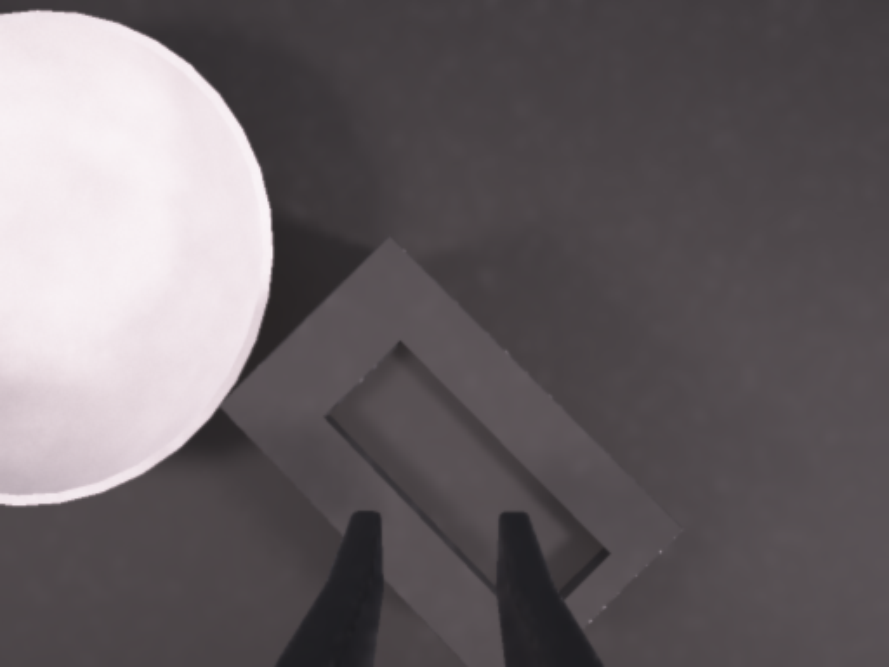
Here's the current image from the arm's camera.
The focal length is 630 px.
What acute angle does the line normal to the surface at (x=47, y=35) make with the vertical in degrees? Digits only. 63
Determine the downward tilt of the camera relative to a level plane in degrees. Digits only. 86
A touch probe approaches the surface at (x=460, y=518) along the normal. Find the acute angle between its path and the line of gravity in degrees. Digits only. 0
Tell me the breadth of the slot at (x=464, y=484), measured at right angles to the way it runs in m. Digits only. 0.030
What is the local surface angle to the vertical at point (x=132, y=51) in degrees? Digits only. 28
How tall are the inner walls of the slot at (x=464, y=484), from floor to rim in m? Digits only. 0.008
